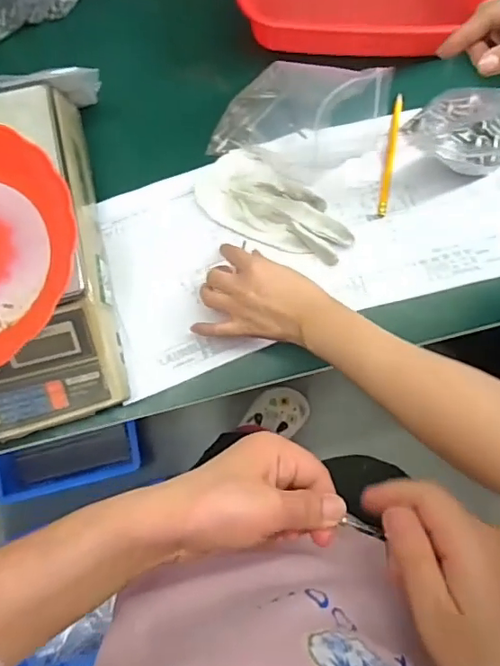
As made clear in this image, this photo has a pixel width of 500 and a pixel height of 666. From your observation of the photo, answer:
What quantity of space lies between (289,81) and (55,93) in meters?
0.239

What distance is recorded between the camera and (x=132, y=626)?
0.371m

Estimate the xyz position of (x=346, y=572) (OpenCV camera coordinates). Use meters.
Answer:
(0.062, 0.152, 0.367)

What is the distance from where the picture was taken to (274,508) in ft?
0.954

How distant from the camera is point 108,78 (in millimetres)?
629

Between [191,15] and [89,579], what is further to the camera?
[191,15]

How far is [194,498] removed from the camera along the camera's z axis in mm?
300

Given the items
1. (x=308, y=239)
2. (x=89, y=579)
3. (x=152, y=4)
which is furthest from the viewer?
(x=152, y=4)

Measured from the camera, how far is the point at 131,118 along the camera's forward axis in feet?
2.146

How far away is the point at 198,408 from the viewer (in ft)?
3.784

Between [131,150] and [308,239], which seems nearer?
[308,239]

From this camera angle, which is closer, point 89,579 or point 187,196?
point 89,579

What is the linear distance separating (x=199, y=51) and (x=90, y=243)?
31.3 cm

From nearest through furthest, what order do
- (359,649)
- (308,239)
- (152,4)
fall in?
1. (359,649)
2. (308,239)
3. (152,4)

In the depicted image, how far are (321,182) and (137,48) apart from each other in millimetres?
291

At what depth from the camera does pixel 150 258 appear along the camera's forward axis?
569 mm

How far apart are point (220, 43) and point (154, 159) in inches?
6.65

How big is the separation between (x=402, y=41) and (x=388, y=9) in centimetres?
6.7

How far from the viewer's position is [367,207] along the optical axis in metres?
0.568

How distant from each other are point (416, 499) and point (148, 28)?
1.945 ft

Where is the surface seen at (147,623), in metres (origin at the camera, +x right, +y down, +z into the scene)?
(-0.067, 0.185, 0.370)

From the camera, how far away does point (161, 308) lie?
564 mm

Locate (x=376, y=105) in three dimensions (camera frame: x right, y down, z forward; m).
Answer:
(0.118, -0.214, 0.475)
